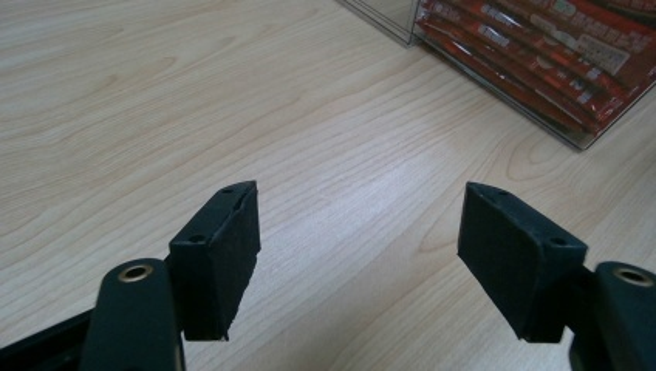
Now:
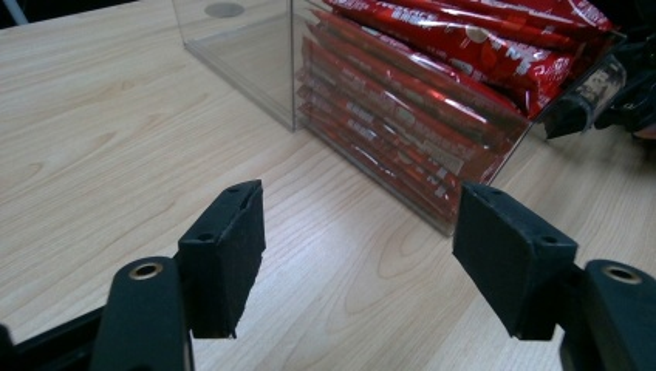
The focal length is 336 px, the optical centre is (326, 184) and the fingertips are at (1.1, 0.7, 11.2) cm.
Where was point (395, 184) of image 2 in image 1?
[521, 98]
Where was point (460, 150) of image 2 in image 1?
[631, 40]
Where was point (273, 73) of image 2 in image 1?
out of view
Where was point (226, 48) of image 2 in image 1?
out of view
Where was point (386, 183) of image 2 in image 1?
[509, 97]
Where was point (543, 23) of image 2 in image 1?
out of view
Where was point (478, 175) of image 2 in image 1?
[644, 72]
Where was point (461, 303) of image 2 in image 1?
[599, 211]
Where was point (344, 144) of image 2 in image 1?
[465, 58]
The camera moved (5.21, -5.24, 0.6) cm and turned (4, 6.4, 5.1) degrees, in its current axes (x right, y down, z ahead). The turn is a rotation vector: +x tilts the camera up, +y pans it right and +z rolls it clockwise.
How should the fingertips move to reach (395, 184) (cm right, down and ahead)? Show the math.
Same point in image 1: (521, 98)
Lens distortion: small
Without the rotation = (521, 98) rotated by (-4, -6.4, -5.1) degrees = (464, 112)
Disparity in y = 112 - 184 = -72 px
Pixels from centre = 112 - 184 = -72 px
Depth = (focal length * move down - pixels from centre * move ahead) / disparity = (336 * (-5.24) - (-72) * 0.6) / (-72) = (-1760.64 - (-43.2)) / (-72) = -1717.44 / (-72) = 23.9 cm
Right of the camera = (x - centre x) * depth / focal length = (395 - 326) * 23.9 / 336 = 4.9 cm
Down from the camera = (y - centre y) * depth / focal length = (184 - 184) * 23.9 / 336 = 0.0 cm
From the fingertips = (right, down, depth) - fingertips = (4.9, 0.0, 23.9) - (1.1, 0.7, 11.2) = (3.8, -0.7, 12.7) cm
Between the fingers? no
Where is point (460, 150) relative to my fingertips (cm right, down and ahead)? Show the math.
Same point in image 1: (631, 40)
Lens distortion: small
Without the rotation = (631, 40) rotated by (-4, -6.4, -5.1) degrees = (551, 56)
Disparity in y = 56 - 150 = -94 px
Pixels from centre = 56 - 184 = -128 px
Depth = (focal length * move down - pixels from centre * move ahead) / disparity = (336 * (-5.24) - (-128) * 0.6) / (-94) = (-1760.64 - (-76.8)) / (-94) = -1683.84 / (-94) = 17.9 cm
Right of the camera = (x - centre x) * depth / focal length = (460 - 326) * 17.9 / 336 = 7.1 cm
Down from the camera = (y - centre y) * depth / focal length = (150 - 184) * 17.9 / 336 = -1.8 cm
From the fingertips = (right, down, depth) - fingertips = (7.1, -1.8, 17.9) - (1.1, 0.7, 11.2) = (6.0, -2.5, 6.7) cm
Between the fingers? no
